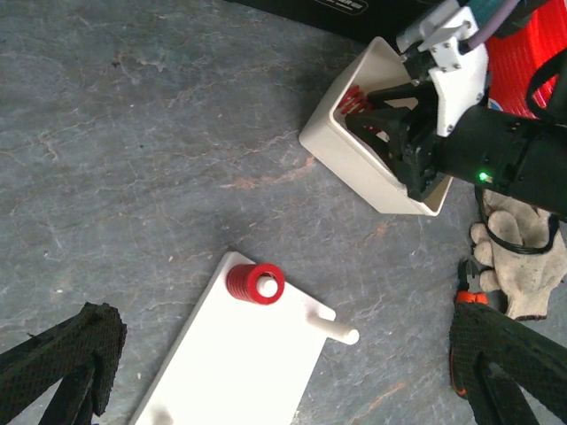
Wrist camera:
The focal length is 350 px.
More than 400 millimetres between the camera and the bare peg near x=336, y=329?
No.

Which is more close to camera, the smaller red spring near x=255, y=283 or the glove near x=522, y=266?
smaller red spring

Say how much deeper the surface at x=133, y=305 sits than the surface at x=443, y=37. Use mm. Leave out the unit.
59

